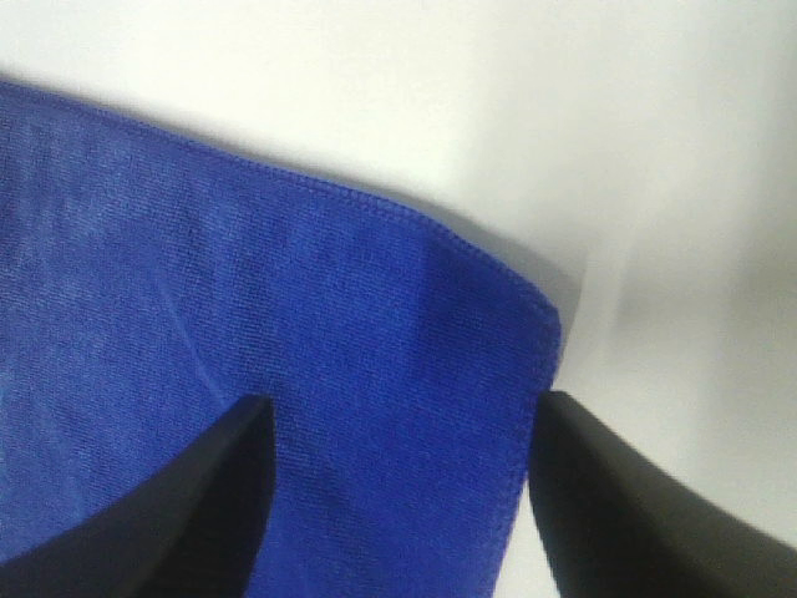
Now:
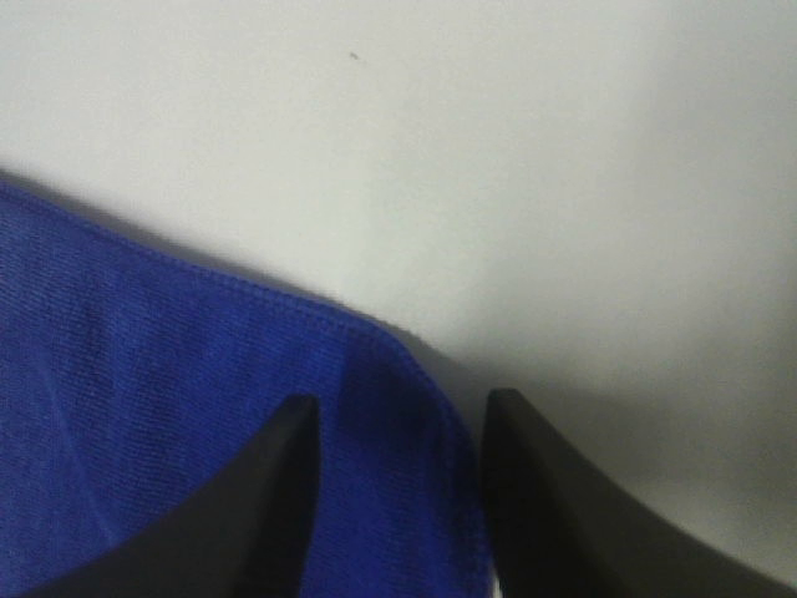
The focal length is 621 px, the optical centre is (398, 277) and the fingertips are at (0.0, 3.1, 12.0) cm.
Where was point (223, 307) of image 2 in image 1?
[302, 201]
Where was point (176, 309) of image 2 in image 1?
[262, 207]
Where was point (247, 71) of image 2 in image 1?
out of view
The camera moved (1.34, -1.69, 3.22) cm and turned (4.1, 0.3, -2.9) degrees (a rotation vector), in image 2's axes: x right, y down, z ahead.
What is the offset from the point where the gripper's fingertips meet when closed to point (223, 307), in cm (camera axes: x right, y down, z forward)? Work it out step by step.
In image 1: (302, 201)
Lens distortion: small
Without the rotation = (302, 201) rotated by (-4.1, -0.3, 2.9) degrees = (302, 241)
Disparity in x = 302 - 223 = 79 px
Pixels from centre = 302 - 398 = -96 px
Depth = (focal length * move right - pixels from centre * move ahead) / disparity = (621 * 1.34 - (-96) * 3.22) / 79 = (832.14 - (-309.12)) / 79 = 1141.26 / 79 = 14.4 cm
Right of the camera = (x - centre x) * depth / focal length = (223 - 398) * 14.4 / 621 = -4.1 cm
Down from the camera = (y - centre y) * depth / focal length = (307 - 277) * 14.4 / 621 = 0.7 cm
From the fingertips = (right, down, depth) - fingertips = (-4.1, 0.7, 14.4) - (0.0, 3.1, 12.0) = (-4.1, -2.4, 2.4) cm
If I closed now, would that point be between the fingertips? no
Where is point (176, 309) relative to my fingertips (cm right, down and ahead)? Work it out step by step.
In image 1: (262, 207)
Lens distortion: small
Without the rotation = (262, 207) rotated by (-4.1, -0.3, 2.9) degrees = (262, 245)
Disparity in x = 262 - 176 = 86 px
Pixels from centre = 262 - 398 = -136 px
Depth = (focal length * move right - pixels from centre * move ahead) / disparity = (621 * 1.34 - (-136) * 3.22) / 86 = (832.14 - (-437.92)) / 86 = 1270.06 / 86 = 14.8 cm
Right of the camera = (x - centre x) * depth / focal length = (176 - 398) * 14.8 / 621 = -5.3 cm
Down from the camera = (y - centre y) * depth / focal length = (309 - 277) * 14.8 / 621 = 0.8 cm
From the fingertips = (right, down, depth) - fingertips = (-5.3, 0.8, 14.8) - (0.0, 3.1, 12.0) = (-5.3, -2.3, 2.8) cm
If I closed now, would that point be between the fingertips? no
